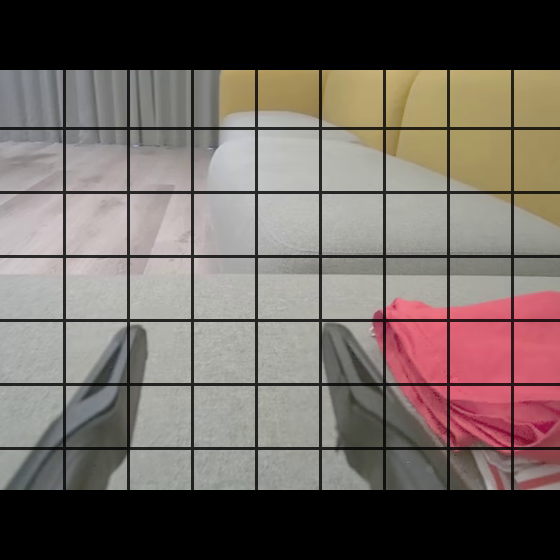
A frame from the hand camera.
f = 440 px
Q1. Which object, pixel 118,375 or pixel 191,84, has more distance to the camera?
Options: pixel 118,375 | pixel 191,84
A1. pixel 191,84

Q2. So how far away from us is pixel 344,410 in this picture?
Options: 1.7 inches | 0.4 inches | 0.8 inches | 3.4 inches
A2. 3.4 inches

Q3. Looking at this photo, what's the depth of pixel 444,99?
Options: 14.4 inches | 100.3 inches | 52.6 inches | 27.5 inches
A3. 52.6 inches

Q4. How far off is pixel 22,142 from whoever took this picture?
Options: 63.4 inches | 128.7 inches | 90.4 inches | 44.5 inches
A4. 128.7 inches

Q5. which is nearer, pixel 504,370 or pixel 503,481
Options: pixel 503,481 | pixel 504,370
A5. pixel 503,481

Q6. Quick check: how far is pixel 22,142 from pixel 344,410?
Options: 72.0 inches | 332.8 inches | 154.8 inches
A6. 154.8 inches

